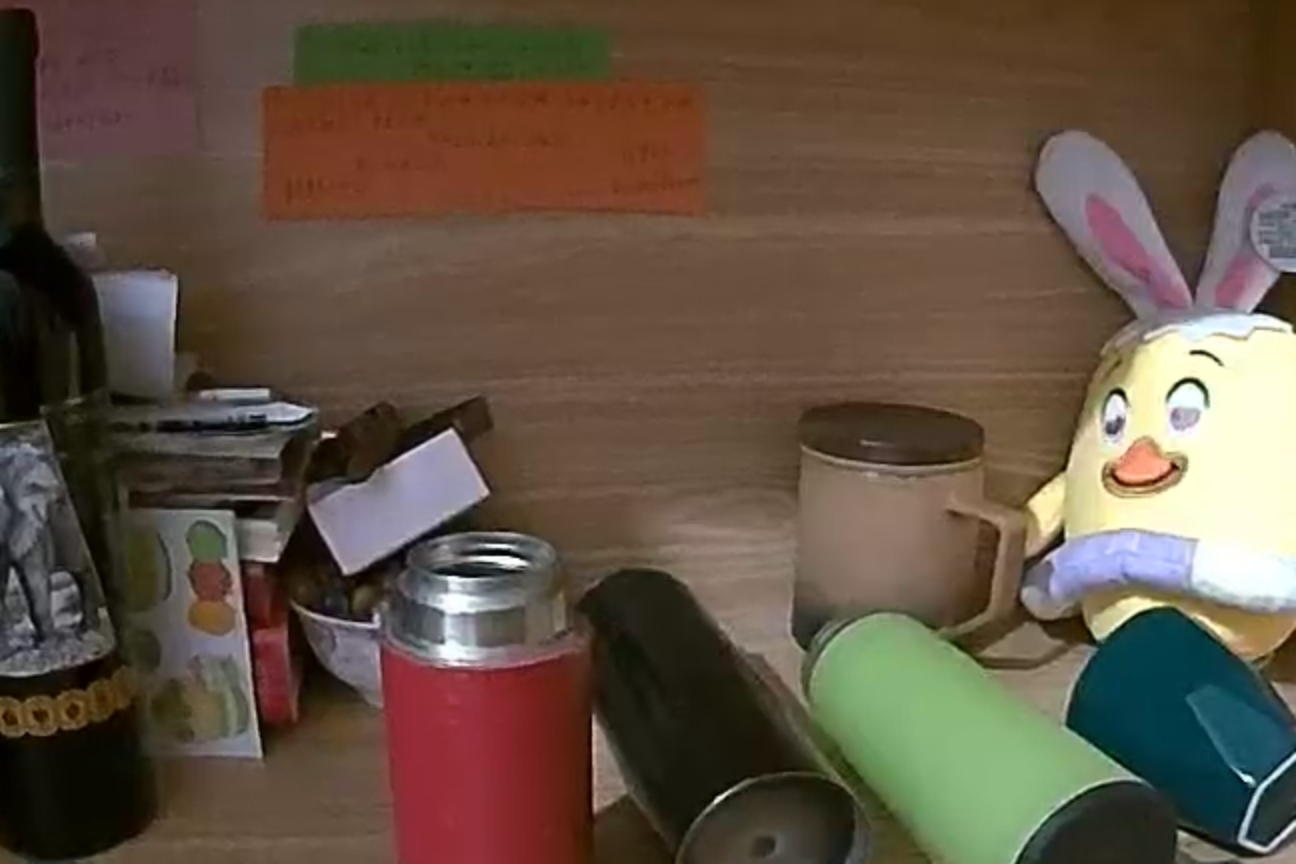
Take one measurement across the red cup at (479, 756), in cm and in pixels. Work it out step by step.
Actual span ≈ 5.7 cm
Opposite edges: (388, 759), (590, 753)
Span in the image = sqrt((590 - 388)^2 + (759 - 753)^2) = 202 px
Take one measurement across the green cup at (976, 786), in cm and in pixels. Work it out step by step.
Actual span ≈ 5.8 cm
Opposite edges: (921, 842), (1046, 717)
Span in the image = sqrt((1046 - 921)^2 + (842 - 717)^2) = 177 px
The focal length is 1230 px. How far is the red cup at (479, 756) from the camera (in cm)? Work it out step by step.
Distance = focal length * actual span / span in the image = 1230 * 5.7 / 202 = 34.7 cm
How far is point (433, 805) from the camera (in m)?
0.336
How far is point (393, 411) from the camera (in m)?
0.530
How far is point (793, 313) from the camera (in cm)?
60.3
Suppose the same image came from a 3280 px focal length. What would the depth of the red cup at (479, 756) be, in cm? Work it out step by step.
Distance = focal length * actual span / span in the image = 3280 * 5.7 / 202 = 92.6 cm
